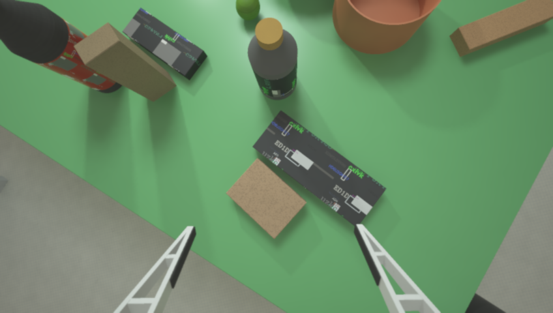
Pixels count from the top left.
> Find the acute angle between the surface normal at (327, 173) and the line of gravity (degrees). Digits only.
0
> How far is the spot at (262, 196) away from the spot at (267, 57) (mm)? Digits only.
189
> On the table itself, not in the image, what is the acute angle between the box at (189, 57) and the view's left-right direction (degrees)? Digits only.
36
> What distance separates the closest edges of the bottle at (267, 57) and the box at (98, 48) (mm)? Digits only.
140
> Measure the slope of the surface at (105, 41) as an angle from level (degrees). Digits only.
0
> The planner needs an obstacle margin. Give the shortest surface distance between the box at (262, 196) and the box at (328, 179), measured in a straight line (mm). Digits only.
8
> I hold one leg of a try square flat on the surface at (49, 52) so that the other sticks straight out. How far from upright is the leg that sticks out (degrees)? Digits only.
90
